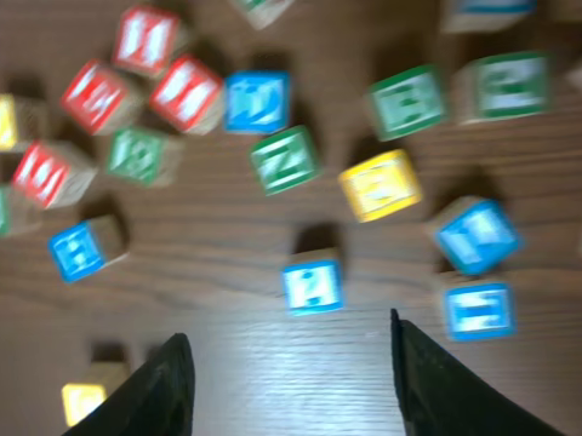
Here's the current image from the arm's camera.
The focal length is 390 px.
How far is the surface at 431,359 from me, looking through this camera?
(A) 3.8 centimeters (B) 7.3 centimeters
(B) 7.3 centimeters
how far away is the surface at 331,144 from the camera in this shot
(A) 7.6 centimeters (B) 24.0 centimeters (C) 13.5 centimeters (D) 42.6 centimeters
(B) 24.0 centimeters
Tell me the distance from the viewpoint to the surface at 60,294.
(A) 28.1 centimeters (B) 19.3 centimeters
(A) 28.1 centimeters
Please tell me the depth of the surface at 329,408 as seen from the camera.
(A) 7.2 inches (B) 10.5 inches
(B) 10.5 inches
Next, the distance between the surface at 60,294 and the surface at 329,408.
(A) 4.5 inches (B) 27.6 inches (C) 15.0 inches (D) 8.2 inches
(D) 8.2 inches
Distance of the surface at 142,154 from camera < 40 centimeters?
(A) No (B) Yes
(B) Yes
